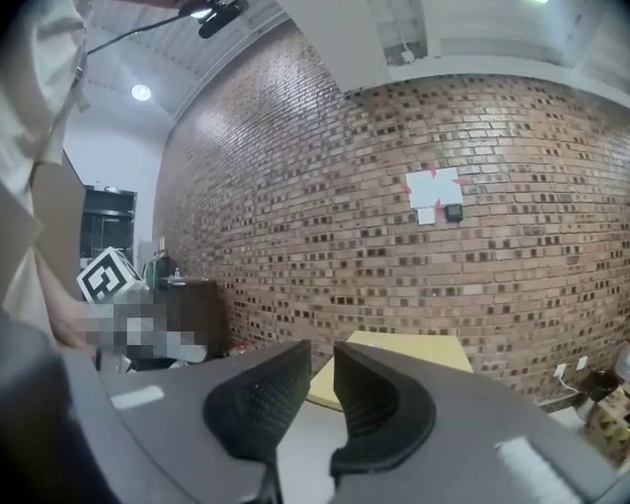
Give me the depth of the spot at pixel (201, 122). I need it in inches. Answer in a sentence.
Looking through the camera, the spot at pixel (201, 122) is about 95.1 in away.
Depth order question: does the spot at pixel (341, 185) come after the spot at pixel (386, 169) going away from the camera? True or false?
true
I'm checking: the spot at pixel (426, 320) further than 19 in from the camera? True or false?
true
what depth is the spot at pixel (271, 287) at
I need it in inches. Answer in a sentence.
The distance from the camera to the spot at pixel (271, 287) is 54.5 in.
